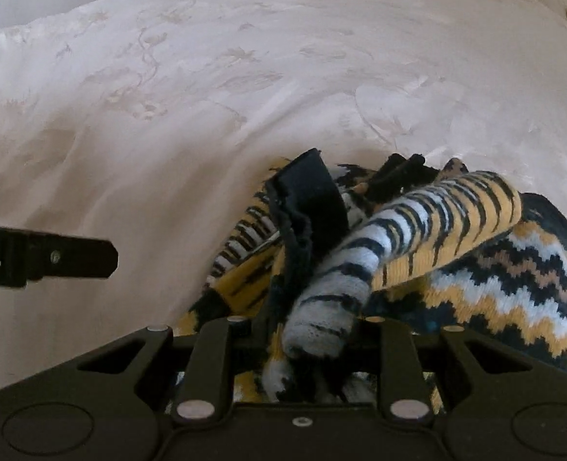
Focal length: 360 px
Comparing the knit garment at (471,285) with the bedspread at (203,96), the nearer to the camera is the knit garment.
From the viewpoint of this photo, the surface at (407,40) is 47 cm away.
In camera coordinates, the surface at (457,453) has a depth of 4 cm.
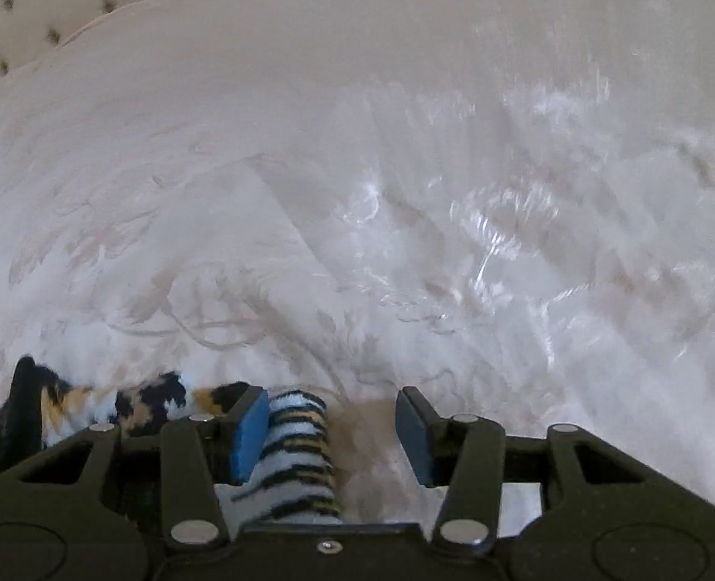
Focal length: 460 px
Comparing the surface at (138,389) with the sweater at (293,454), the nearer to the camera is the sweater at (293,454).
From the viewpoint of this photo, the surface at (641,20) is 32 cm away.
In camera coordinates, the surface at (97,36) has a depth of 70 cm.
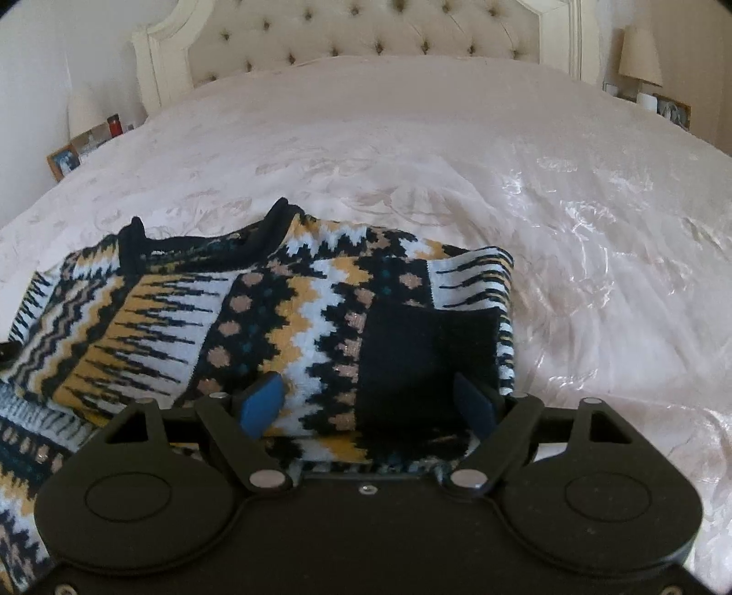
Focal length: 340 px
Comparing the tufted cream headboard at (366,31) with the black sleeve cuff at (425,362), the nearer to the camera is the black sleeve cuff.
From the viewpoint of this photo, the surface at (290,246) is 22 cm away.
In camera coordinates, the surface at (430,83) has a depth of 61 cm.
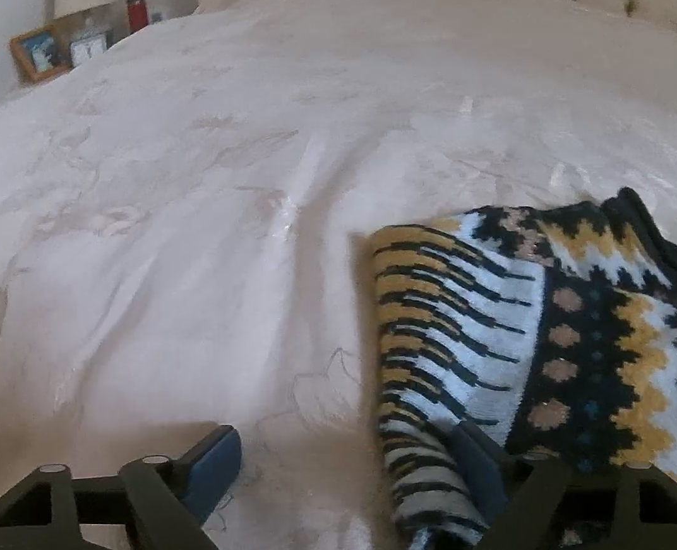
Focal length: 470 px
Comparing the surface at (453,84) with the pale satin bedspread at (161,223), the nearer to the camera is the pale satin bedspread at (161,223).
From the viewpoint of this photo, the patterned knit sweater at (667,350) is 13 cm away.
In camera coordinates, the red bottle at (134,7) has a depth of 107 cm.
